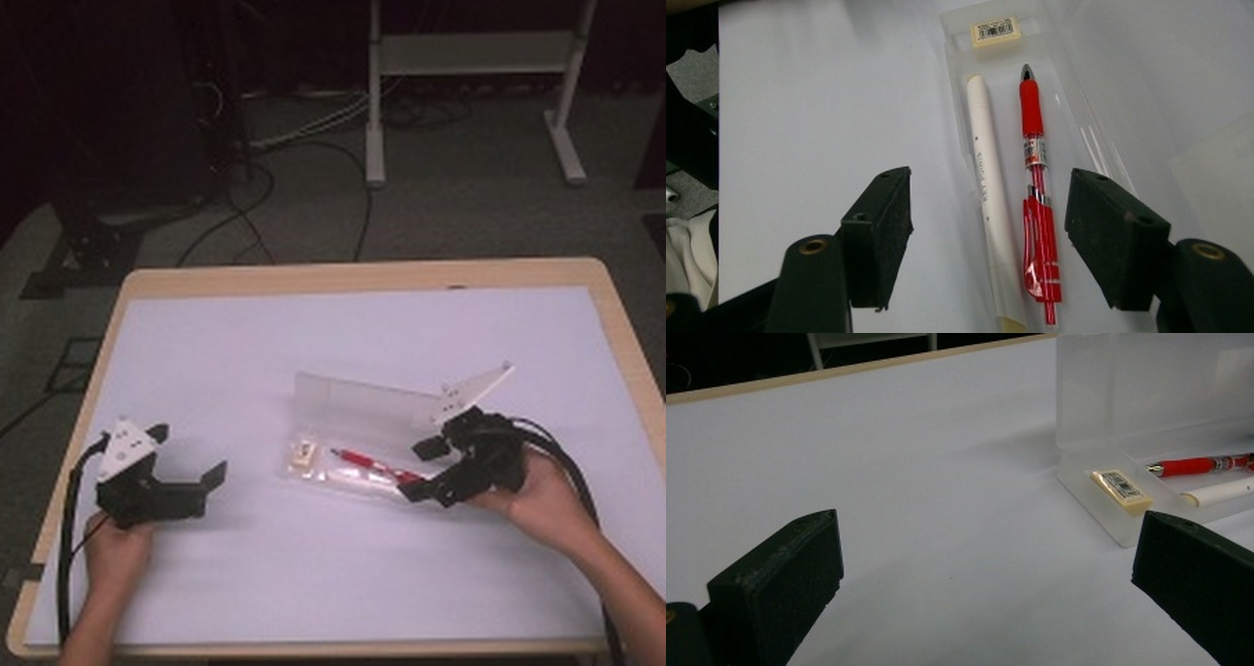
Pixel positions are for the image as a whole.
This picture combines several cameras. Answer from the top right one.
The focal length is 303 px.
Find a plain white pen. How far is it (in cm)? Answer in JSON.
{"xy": [988, 187], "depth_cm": 16.0}
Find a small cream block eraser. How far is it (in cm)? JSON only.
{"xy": [996, 31], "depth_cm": 20.3}
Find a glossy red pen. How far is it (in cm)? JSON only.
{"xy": [1037, 209], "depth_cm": 15.1}
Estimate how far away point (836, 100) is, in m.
0.221
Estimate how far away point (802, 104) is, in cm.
22.5
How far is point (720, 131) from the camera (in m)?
0.229
